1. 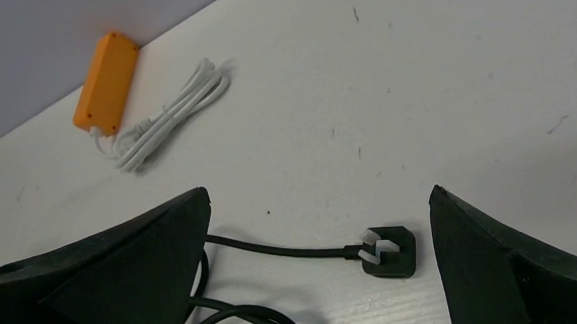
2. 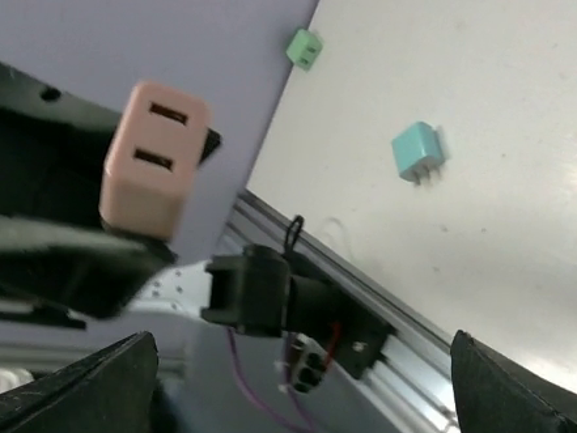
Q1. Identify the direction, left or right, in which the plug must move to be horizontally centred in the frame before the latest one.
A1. left

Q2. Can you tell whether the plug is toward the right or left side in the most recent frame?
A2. left

